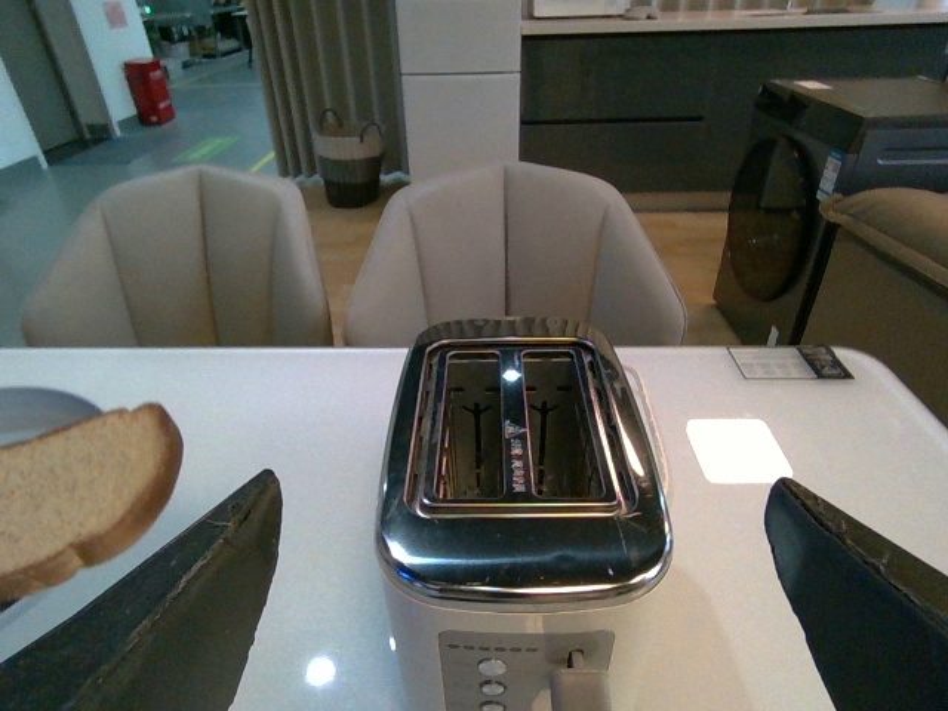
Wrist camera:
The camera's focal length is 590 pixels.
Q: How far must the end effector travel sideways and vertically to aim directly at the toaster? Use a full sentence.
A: Along its own axes, the gripper should go toward the toaster by 0.5 inches right and 5.7 inches down.
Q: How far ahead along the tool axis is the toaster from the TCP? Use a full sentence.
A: The approach depth from the fingertips to the toaster is about 4.4 inches.
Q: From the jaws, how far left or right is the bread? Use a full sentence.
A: Taken left-right from the claw, the bread is located 7.1 inches left.
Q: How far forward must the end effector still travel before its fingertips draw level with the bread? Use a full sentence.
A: Looking down the gripper's axis, the fingertips are behind the bread by 4.5 inches.
